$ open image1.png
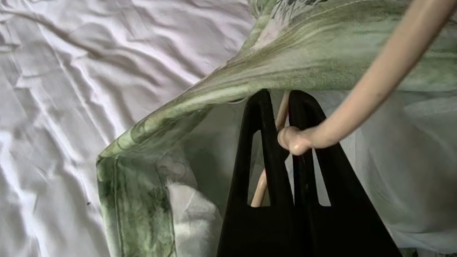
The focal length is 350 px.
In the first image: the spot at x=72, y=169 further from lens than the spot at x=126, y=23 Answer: No
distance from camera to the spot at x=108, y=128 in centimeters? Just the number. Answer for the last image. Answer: 41.3
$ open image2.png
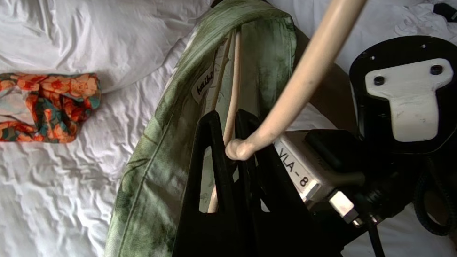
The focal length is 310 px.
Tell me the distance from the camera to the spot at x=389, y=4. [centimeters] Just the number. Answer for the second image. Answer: 137.7
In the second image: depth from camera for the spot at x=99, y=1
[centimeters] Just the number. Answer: 96.6
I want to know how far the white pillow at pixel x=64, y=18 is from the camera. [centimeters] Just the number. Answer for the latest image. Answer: 93.2
